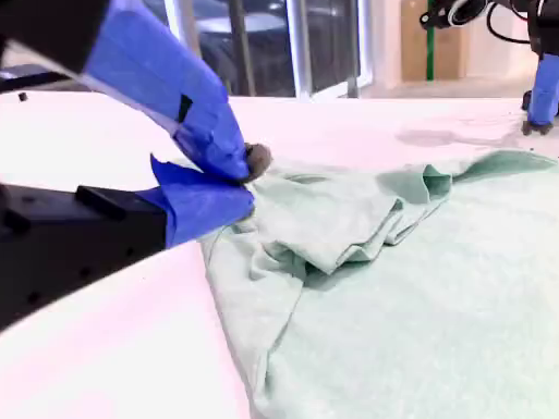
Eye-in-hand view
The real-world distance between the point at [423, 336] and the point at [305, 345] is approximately 4 centimetres.
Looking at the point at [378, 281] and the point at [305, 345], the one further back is the point at [378, 281].
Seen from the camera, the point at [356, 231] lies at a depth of 21 centimetres.
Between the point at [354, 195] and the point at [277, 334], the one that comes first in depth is the point at [277, 334].
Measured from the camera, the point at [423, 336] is 16 centimetres away.
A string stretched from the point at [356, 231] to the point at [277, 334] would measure 7 centimetres.
